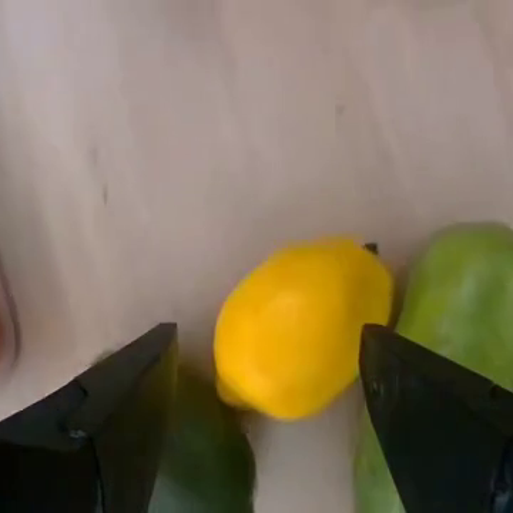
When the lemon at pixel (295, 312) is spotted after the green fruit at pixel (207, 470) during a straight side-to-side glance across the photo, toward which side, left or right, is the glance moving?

right

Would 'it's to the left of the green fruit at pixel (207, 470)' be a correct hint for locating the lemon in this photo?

no

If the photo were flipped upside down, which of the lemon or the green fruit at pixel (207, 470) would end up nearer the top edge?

the green fruit

